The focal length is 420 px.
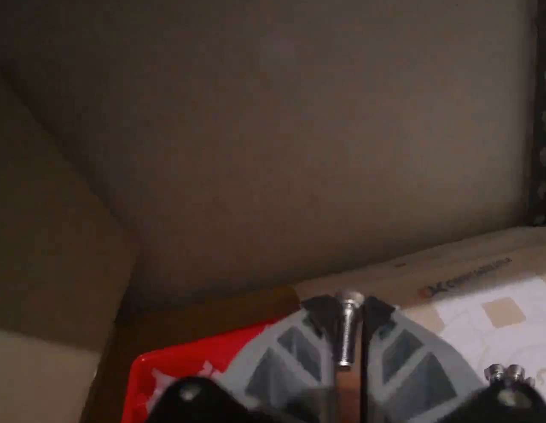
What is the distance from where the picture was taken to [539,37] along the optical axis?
298mm

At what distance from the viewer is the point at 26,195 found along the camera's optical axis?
26.4cm

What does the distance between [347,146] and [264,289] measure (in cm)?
16.2

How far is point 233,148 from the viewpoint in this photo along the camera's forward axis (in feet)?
1.156

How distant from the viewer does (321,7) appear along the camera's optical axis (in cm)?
30.0

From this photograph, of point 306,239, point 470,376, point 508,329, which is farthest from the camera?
point 306,239

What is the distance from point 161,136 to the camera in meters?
0.346

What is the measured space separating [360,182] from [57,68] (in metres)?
0.263

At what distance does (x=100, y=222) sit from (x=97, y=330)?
0.301ft

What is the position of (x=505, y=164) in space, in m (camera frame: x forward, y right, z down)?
(0.363, 0.220, -0.045)

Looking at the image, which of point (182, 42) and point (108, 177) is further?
point (108, 177)

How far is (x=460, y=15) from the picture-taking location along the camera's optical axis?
0.989 feet

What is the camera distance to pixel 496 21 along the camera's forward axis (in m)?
0.302

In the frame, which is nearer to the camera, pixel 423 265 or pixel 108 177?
pixel 423 265

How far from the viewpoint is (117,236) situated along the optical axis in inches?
13.30

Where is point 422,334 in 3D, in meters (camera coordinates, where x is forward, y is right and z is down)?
(0.096, 0.035, 0.030)

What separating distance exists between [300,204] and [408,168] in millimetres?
104

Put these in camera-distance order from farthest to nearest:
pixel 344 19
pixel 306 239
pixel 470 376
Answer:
1. pixel 306 239
2. pixel 344 19
3. pixel 470 376

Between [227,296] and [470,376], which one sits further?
[227,296]

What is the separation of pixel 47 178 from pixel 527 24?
1.271 ft

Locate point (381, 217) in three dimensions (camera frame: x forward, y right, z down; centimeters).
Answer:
(38.9, 10.2, 0.7)

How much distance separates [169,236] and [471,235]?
296mm

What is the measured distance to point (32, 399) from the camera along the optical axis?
0.194 meters
